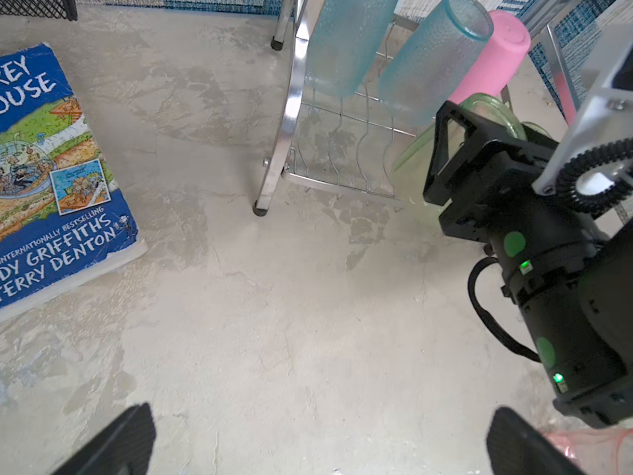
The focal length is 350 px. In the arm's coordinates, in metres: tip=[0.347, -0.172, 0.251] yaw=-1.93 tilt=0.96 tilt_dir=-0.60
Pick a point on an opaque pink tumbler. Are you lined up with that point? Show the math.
Opaque pink tumbler: at (500, 58)
Going straight down, the gripper lands at: (223, 416)
Gap right in the image ≈ 0.238 m
Gap up in the image ≈ 0.320 m
Image right, in the arm's axes = (cos(yaw), sin(yaw)) = (cos(-1.93), sin(-1.93)) = (-0.352, -0.936)
Image up, in the arm's axes = (-sin(yaw), cos(yaw)) = (0.936, -0.352)
Move = gap right × image right + gap up × image up = 0.238 × (-0.352, -0.936) + 0.320 × (0.936, -0.352) = (0.216, -0.335) m
Goal = tip + move = (0.347, -0.172) + (0.216, -0.335) = (0.563, -0.507) m
Distance to move = √(0.216² + (-0.335)²) = 0.399 m
Lined up (within 0.02 m)? 0.399 ≥ 0.02, so no
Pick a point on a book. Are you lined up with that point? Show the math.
Book: at (15, 201)
Going straight down, the gripper lands at: (223, 416)
Gap right in the image ≈ -0.178 m
Gap up in the image ≈ 0.142 m
Image right, in the arm's axes = (cos(yaw), sin(yaw)) = (cos(-1.93), sin(-1.93)) = (-0.352, -0.936)
Image up, in the arm's axes = (-sin(yaw), cos(yaw)) = (0.936, -0.352)
Move = gap right × image right + gap up × image up = -0.178 × (-0.352, -0.936) + 0.142 × (0.936, -0.352) = (0.196, 0.117) m
Goal = tip + move = (0.347, -0.172) + (0.196, 0.117) = (0.543, -0.055) m
Distance to move = √(0.196² + 0.117²) = 0.228 m
Lined up (within 0.02 m)? 0.228 ≥ 0.02, so no
